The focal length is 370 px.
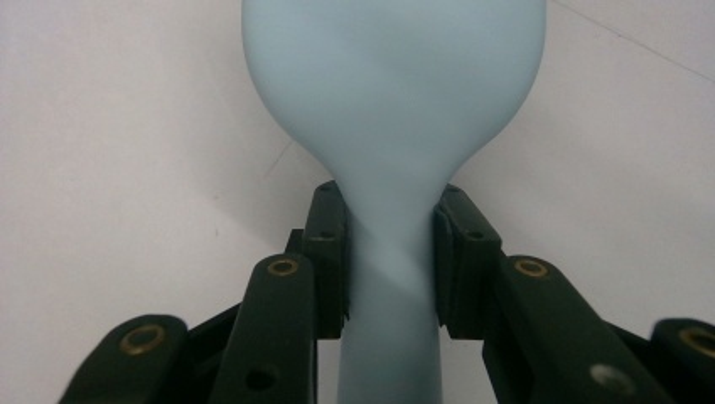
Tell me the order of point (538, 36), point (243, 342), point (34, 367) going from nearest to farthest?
point (243, 342) < point (538, 36) < point (34, 367)

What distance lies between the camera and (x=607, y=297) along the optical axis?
0.435 ft

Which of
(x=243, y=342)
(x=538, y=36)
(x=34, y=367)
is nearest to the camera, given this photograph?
(x=243, y=342)

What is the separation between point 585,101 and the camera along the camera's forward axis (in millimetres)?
148

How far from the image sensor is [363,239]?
9.1cm

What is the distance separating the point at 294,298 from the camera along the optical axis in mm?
65

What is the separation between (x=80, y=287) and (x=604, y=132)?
0.212 metres

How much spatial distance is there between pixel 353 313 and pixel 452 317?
0.078ft

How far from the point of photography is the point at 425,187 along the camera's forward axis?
0.301 feet

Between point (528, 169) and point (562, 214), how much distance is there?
0.070 feet

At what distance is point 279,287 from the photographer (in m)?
0.068

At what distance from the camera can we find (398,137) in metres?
0.089

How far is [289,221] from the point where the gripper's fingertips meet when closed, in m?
0.044

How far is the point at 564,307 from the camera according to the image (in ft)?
0.200

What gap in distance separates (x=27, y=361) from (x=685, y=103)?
0.270m

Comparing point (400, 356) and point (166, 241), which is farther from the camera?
point (166, 241)

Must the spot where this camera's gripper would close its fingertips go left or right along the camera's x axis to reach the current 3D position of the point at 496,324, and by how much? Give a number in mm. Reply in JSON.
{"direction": "right", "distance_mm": 19}

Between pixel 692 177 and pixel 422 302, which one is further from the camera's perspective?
pixel 692 177

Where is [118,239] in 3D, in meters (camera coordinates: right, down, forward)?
(-0.091, 0.014, 0.139)

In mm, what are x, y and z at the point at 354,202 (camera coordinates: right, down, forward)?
(0, 0, 92)

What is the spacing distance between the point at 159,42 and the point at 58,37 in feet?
0.145

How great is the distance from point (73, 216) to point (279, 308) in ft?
0.413

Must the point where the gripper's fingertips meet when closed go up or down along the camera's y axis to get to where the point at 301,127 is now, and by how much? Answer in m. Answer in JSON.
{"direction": "up", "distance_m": 0.027}

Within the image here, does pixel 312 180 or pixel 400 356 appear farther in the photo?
pixel 312 180

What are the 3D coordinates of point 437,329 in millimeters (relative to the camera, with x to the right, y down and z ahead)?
(21, 32, 92)

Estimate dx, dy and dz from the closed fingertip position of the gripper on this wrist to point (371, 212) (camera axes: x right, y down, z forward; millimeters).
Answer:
(-5, -6, -21)

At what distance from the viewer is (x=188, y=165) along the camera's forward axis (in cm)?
14.5
